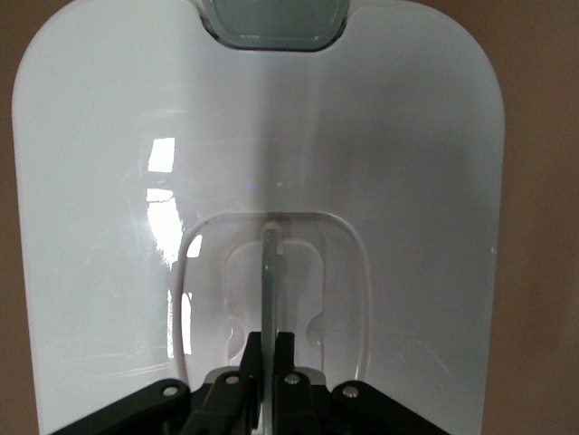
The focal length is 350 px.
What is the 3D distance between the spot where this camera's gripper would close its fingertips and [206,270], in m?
0.054

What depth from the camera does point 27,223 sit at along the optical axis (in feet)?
0.548

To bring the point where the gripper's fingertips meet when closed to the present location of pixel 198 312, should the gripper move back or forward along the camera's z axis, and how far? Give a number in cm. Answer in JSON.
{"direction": "forward", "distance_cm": 2.3}

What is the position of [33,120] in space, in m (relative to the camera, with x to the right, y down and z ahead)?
(-0.119, -0.047, 0.160)

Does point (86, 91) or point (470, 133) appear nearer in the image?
point (86, 91)

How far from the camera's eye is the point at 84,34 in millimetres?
157

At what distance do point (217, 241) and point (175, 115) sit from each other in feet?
0.215

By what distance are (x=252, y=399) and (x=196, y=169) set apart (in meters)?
0.108

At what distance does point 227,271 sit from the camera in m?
0.186

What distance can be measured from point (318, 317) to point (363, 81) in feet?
0.415

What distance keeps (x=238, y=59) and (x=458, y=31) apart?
11.5 cm

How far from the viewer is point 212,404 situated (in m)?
0.100

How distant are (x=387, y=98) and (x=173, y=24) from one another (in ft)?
0.357

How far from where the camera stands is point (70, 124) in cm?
16.2

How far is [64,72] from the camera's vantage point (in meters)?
0.159

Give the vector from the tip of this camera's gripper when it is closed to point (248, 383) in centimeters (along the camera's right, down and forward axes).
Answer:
(-0.4, -0.8, -4.7)

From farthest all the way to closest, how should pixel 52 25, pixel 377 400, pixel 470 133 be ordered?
pixel 470 133
pixel 52 25
pixel 377 400

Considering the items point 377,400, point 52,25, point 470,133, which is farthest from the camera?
point 470,133

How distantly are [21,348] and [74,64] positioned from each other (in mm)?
146

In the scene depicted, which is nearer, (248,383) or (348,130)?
(248,383)

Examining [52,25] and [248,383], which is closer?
[248,383]

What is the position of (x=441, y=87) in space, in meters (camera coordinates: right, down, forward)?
(0.077, -0.070, 0.181)

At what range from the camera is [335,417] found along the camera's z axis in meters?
0.107

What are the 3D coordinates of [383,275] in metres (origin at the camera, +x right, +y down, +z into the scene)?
(0.051, 0.030, 0.195)

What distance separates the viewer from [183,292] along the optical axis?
0.185 meters

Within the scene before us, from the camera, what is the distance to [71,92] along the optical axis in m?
0.161

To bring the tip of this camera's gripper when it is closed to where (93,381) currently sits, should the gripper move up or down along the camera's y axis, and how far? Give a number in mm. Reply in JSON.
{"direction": "down", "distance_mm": 23}
